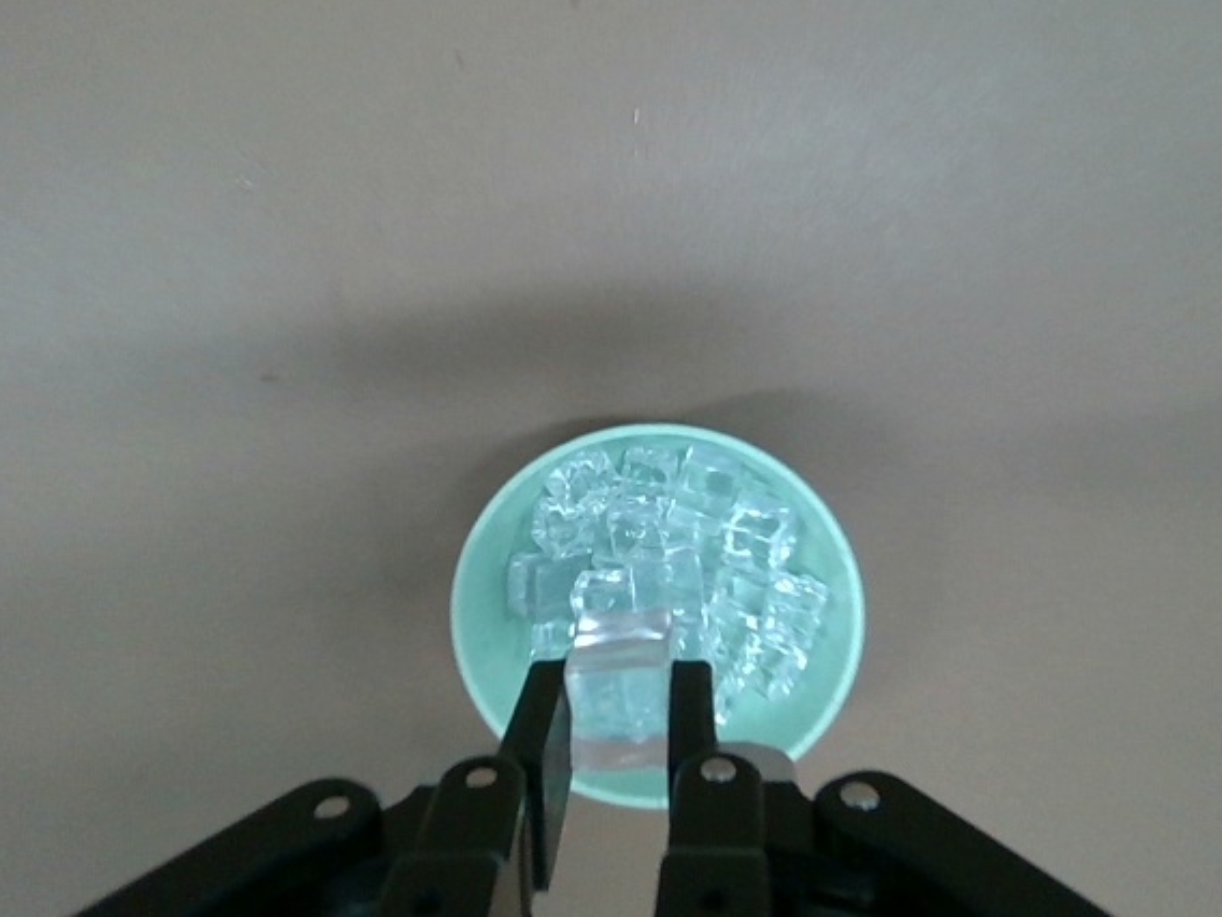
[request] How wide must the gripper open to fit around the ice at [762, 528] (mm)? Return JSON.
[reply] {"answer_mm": 25}
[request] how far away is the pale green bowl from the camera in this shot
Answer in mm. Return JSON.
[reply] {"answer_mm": 287}
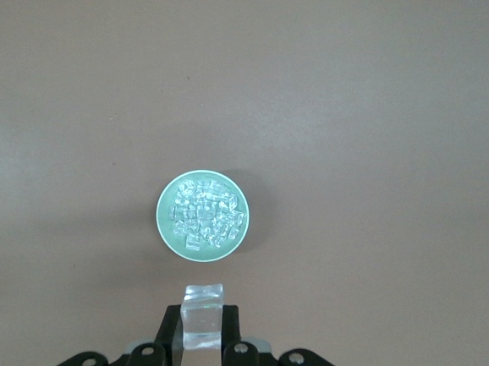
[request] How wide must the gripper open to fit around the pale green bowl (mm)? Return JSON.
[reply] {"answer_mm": 136}
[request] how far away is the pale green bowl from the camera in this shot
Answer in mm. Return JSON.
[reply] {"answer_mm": 498}
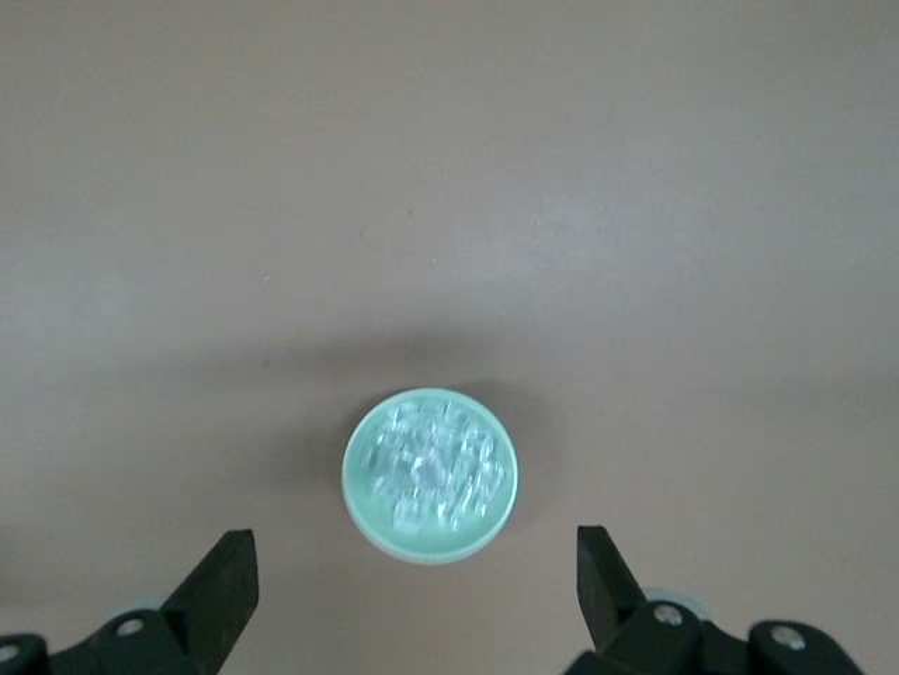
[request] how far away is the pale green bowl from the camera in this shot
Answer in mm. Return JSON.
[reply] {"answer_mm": 439}
